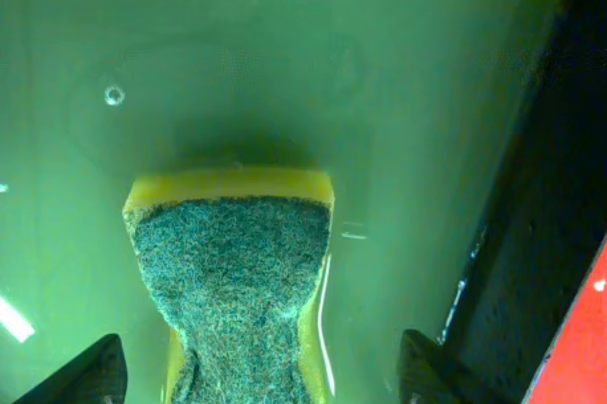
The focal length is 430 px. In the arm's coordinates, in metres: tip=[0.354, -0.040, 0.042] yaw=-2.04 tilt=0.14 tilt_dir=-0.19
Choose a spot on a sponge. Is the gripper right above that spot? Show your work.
Sponge: at (229, 227)
Spot straight below the gripper: (264, 307)
Offset right in the image ≈ -0.008 m
Offset up in the image ≈ 0.023 m
Image right, in the arm's axes = (cos(yaw), sin(yaw)) = (cos(-2.04), sin(-2.04)) = (-0.452, -0.892)
Image up, in the arm's axes = (-sin(yaw), cos(yaw)) = (0.892, -0.452)
Move = offset right × image right + offset up × image up = -0.008 × (-0.452, -0.892) + 0.023 × (0.892, -0.452) = (0.024, -0.003) m
New position = tip + move = (0.354, -0.040) + (0.024, -0.003) = (0.378, -0.043) m
Length of the move = √(0.024² + (-0.003)²) = 0.024 m
Lined up (within 0.02 m)? 0.024 ≥ 0.02, so no
